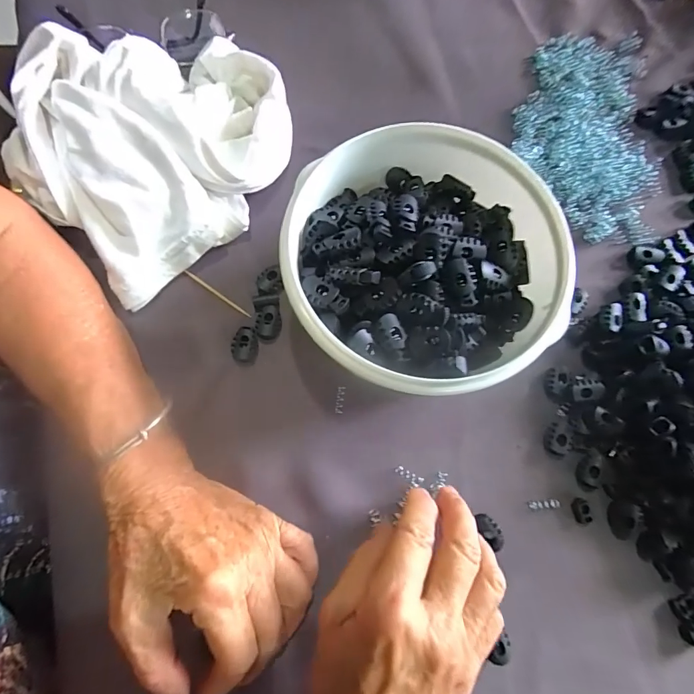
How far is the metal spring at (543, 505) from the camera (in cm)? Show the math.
Endpoints: (527, 506), (560, 503)
Physical size ≈ 2.2 cm
Size in pixels = √((560 - 527)² + (506 - 503)²) = 33 px
Focal length ≈ 400 px
Depth = focal length · physical size / size in pixels = 400 · 2.2 / 33 = 26.7 cm
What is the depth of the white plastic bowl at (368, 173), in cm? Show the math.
Endpoints: (278, 259), (575, 259)
Physical size ≈ 19.2 cm
Size in pixels = 575 - 278 = 297 px
Depth = focal length · physical size / size in pixels = 400 · 19.2 / 297 = 25.9 cm
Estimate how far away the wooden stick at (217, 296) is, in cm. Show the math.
Endpoints: (185, 271), (249, 317)
Physical size ≈ 5.8 cm
Size in pixels = √((249 - 185)² + (317 - 271)²) = 79 px
Depth = focal length · physical size / size in pixels = 400 · 5.8 / 79 = 29.4 cm
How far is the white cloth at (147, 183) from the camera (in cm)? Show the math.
Endpoints: (1, 154), (291, 154)
Physical size ≈ 20.1 cm
Size in pixels = 291 - 1 = 290 px
Depth = focal length · physical size / size in pixels = 400 · 20.1 / 290 = 27.7 cm
